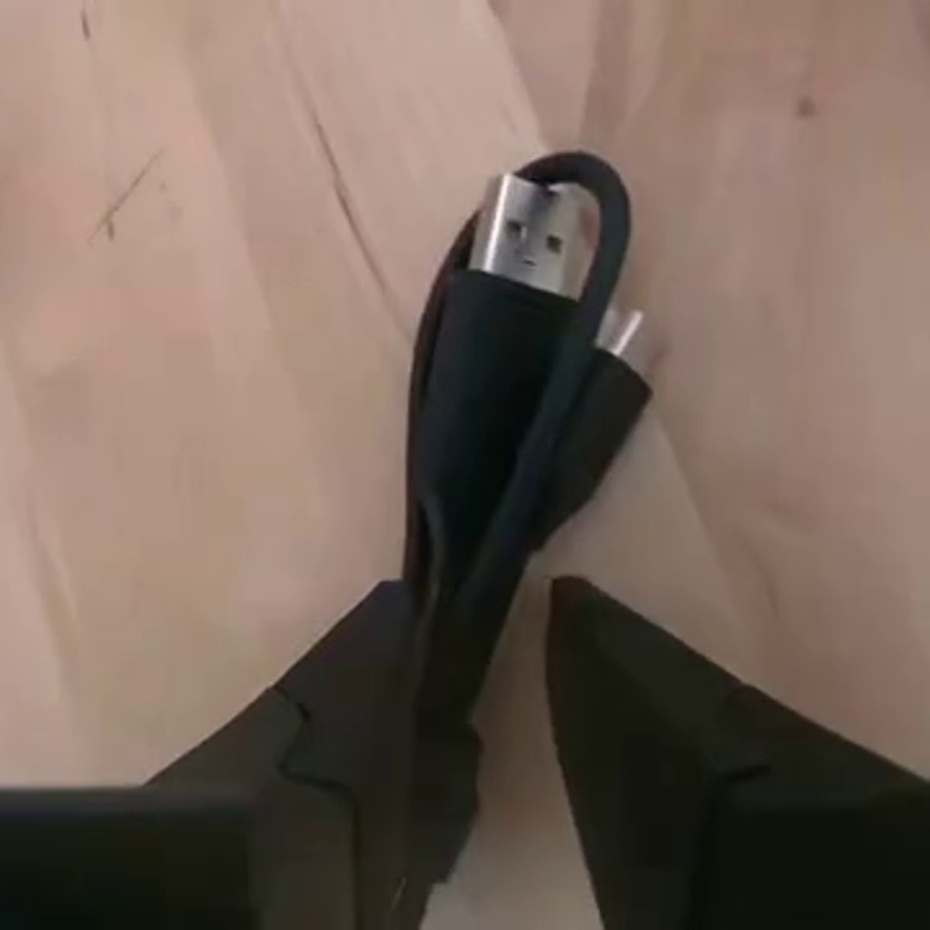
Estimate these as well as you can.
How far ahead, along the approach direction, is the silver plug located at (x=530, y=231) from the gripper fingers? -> 1.3 cm
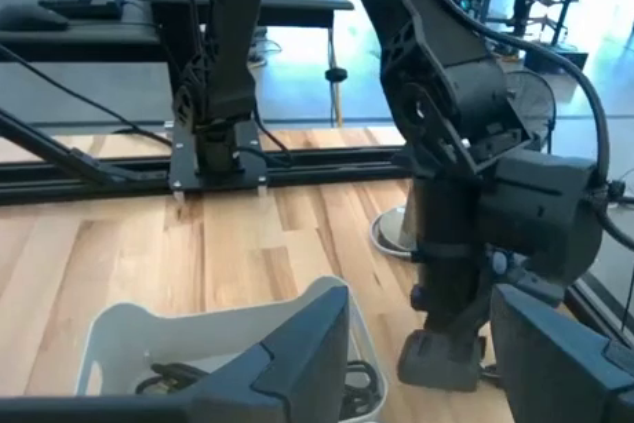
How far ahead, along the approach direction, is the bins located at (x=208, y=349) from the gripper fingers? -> 22.9 cm
